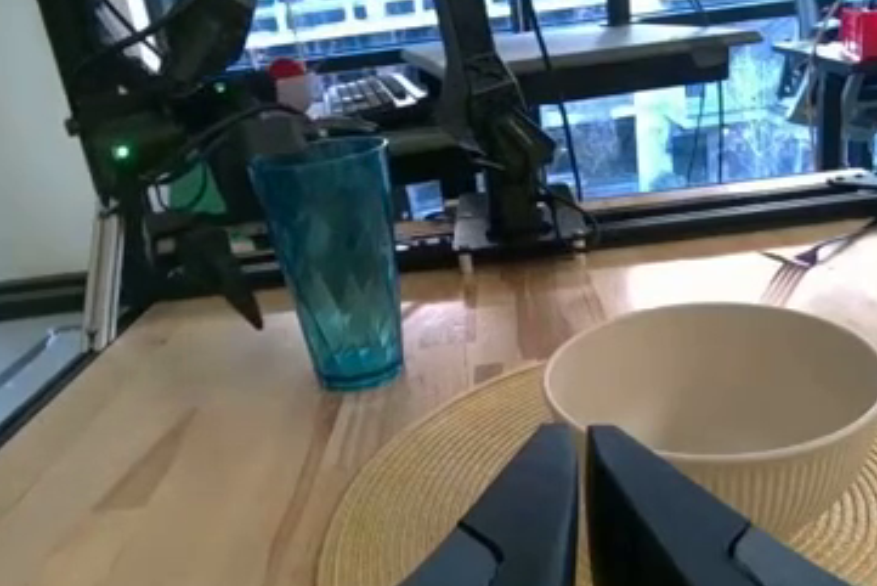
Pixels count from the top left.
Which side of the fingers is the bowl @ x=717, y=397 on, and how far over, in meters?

0.091 meters right or so.

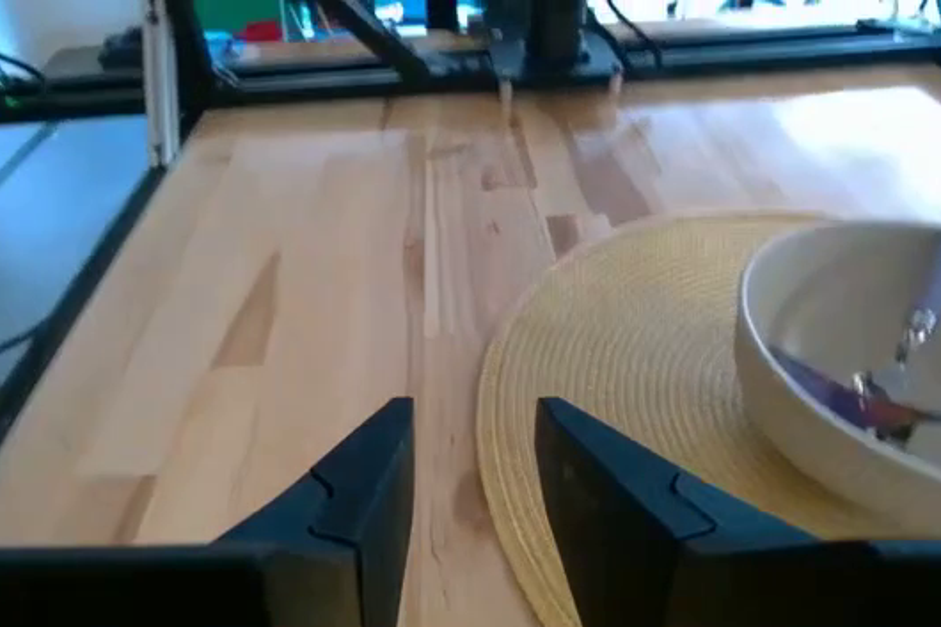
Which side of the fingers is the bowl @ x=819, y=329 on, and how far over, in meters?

0.182 meters right or so.

